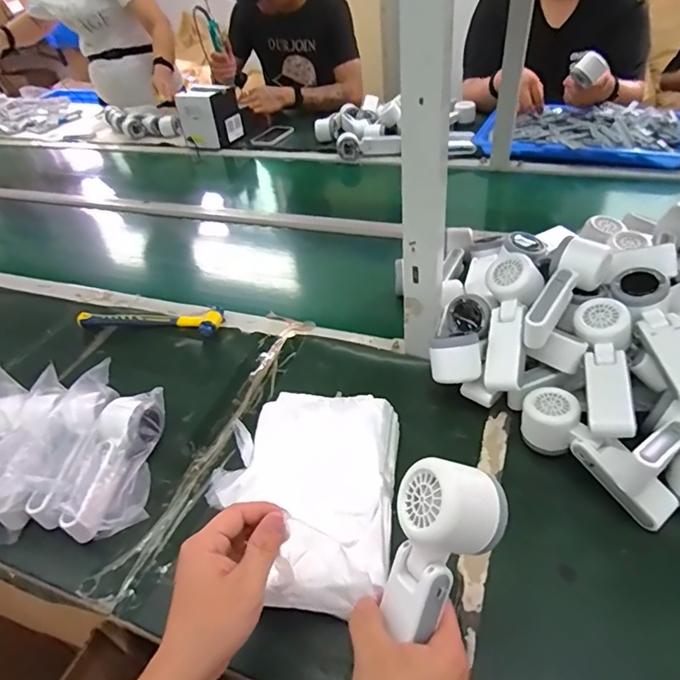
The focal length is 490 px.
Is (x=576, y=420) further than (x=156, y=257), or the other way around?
(x=156, y=257)

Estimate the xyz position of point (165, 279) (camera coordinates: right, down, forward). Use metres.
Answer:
(-0.813, -0.280, 2.262)

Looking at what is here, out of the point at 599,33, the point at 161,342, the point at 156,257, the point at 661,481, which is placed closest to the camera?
the point at 661,481

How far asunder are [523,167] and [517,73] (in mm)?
201

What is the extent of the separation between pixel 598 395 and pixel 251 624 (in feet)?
1.272

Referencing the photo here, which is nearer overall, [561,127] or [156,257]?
[561,127]

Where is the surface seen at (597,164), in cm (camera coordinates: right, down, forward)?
(56.8, -38.7, 107.2)

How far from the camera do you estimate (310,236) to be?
243.1cm

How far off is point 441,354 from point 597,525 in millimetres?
231

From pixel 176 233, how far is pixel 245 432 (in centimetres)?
183.7

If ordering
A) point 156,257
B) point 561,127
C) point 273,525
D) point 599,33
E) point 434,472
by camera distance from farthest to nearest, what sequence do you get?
point 156,257
point 599,33
point 561,127
point 273,525
point 434,472

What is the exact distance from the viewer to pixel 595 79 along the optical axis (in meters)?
1.092

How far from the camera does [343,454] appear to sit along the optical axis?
1.685ft

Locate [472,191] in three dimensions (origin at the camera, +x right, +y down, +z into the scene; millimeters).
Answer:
(321, -359, 1174)

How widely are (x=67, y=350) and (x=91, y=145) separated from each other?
1116mm

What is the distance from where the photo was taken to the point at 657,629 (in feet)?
1.332

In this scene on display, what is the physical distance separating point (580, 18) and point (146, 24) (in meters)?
1.370

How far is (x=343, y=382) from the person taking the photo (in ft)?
2.085

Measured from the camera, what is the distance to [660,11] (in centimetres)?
210.8

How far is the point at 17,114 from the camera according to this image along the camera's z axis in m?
1.763

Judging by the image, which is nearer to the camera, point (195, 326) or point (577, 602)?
point (577, 602)

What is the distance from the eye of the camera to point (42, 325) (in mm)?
825

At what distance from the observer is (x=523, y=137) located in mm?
1172
